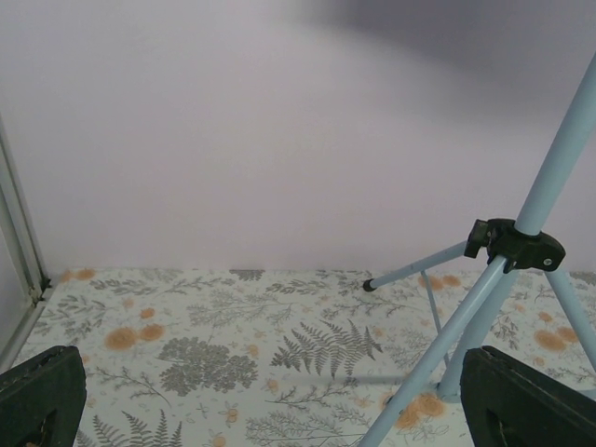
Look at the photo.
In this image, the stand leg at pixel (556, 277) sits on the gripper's right.
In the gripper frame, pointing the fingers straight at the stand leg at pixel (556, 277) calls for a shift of 24 centimetres right and 11 centimetres down.
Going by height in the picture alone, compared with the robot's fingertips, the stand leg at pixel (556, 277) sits higher.
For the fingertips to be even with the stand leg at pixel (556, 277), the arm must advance 22 centimetres.
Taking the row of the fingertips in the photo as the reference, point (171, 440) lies below it.
